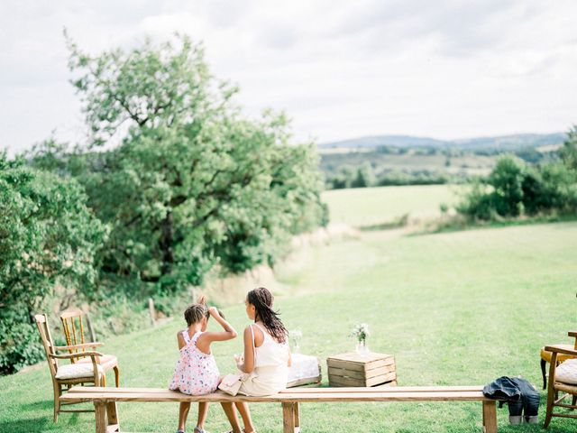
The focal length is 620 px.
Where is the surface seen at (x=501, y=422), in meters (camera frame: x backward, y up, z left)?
(-7.13, -2.35, -2.43)

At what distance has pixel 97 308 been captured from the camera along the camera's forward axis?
65.2ft

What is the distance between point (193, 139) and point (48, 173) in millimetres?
5437

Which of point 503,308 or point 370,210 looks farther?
point 370,210

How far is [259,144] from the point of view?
83.3 feet

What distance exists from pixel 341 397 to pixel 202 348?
1.53 m

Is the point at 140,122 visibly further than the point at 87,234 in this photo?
Yes

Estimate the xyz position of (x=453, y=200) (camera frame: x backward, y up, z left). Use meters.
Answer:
(-59.25, 1.50, -15.68)

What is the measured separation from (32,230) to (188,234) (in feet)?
32.5

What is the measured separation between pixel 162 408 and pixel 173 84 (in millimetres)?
17432

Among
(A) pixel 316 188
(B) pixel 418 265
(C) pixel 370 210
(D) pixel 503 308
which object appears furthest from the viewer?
(C) pixel 370 210

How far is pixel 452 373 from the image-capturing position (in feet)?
31.7

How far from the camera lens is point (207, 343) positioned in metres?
6.55

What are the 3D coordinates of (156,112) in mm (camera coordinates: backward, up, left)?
(-24219, 4035, 5119)

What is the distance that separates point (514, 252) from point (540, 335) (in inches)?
943

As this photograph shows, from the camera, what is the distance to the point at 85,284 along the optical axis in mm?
19797

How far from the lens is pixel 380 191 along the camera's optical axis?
7500 centimetres

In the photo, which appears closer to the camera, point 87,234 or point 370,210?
point 87,234

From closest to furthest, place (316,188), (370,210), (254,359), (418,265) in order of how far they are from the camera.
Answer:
1. (254,359)
2. (316,188)
3. (418,265)
4. (370,210)

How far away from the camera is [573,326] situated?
41.4 ft

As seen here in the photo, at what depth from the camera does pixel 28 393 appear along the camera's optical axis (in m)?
10.4

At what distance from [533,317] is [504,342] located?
2.42 metres

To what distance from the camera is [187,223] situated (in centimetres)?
2448
